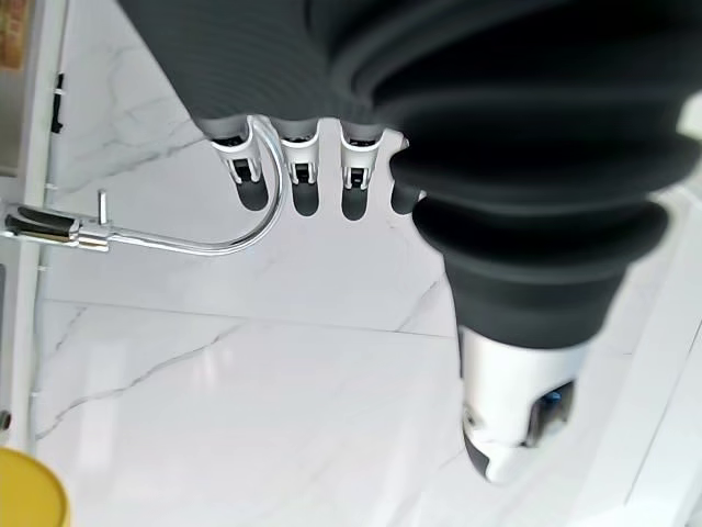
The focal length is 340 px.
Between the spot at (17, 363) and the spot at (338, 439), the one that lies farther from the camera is the spot at (338, 439).
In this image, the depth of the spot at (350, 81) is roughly 0.06 metres.
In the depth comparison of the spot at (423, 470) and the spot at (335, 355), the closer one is the spot at (335, 355).
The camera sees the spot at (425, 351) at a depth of 0.85 metres.
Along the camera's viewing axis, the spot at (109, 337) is 0.57 metres out.
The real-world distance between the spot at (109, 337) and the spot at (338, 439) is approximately 0.52 metres.
